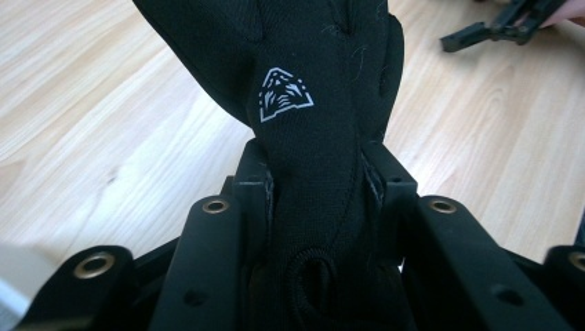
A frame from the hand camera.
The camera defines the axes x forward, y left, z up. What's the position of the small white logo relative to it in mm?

(91, 2, 21)

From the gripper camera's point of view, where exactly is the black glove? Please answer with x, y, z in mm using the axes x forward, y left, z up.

(93, 0, 32)

